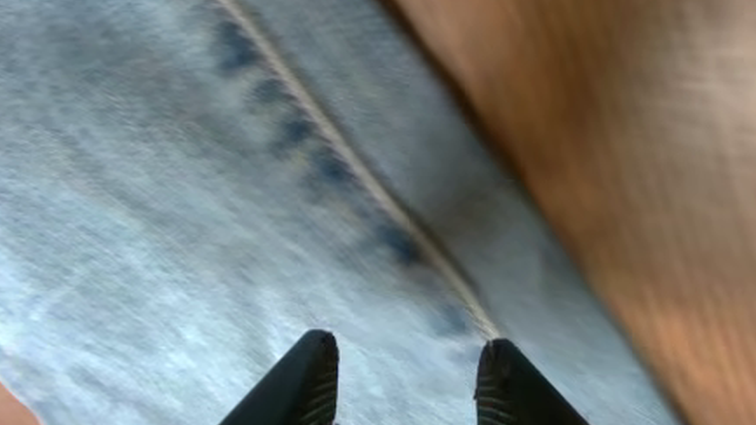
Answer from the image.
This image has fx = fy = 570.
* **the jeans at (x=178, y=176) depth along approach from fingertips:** 33 millimeters
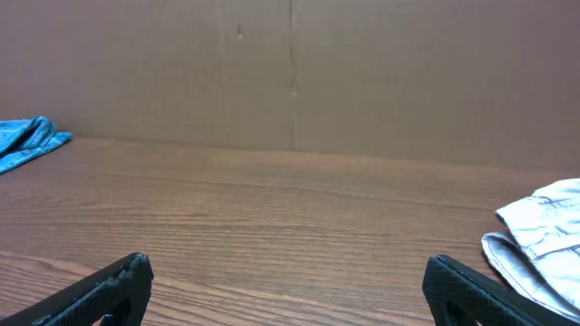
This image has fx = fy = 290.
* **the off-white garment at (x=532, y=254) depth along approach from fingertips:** 160 millimeters
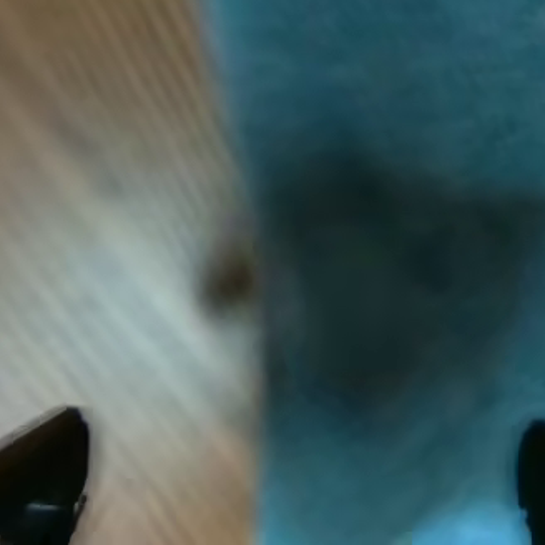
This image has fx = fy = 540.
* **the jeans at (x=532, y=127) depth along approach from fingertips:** 25 millimeters
